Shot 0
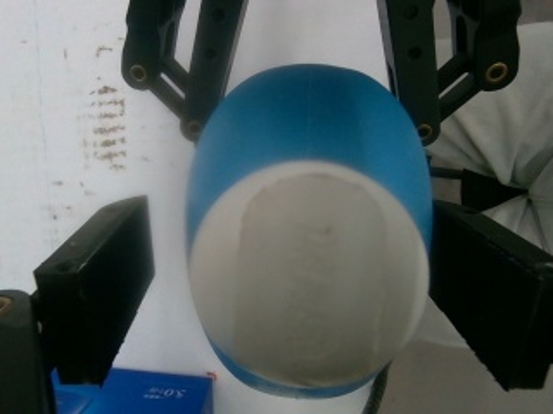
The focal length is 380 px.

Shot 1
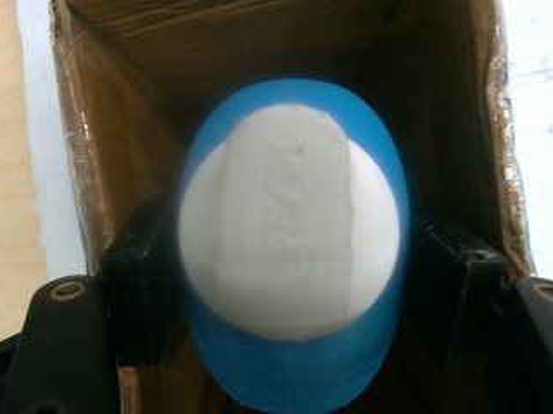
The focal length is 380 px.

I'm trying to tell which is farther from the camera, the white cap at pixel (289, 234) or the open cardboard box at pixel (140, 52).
The open cardboard box.
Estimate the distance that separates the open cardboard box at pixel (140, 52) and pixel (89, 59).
2.4 cm.
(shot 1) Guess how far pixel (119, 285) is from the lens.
6.9 cm.
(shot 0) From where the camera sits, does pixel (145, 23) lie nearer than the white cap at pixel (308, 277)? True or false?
False.
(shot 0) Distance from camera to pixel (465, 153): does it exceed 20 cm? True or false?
True.
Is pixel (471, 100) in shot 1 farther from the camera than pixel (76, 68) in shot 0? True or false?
False.
